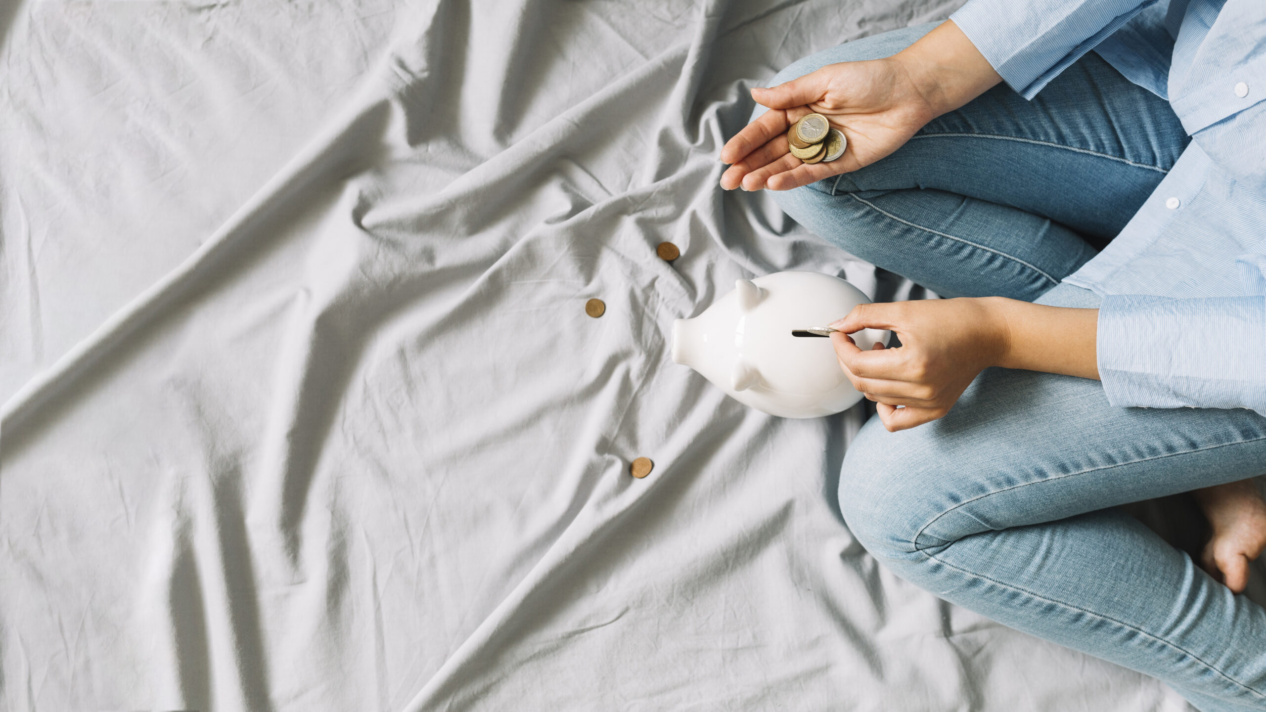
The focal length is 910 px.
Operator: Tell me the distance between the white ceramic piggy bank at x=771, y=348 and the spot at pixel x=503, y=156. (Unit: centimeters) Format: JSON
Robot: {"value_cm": 36}
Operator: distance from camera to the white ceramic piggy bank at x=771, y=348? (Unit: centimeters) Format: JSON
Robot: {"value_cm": 71}
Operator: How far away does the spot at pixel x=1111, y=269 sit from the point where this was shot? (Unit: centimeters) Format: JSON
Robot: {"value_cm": 72}
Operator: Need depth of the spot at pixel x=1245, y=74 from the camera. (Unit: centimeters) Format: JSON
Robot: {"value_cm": 63}
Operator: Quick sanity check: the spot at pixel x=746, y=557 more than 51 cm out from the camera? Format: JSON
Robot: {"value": true}
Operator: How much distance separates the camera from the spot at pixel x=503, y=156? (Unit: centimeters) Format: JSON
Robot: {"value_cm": 90}
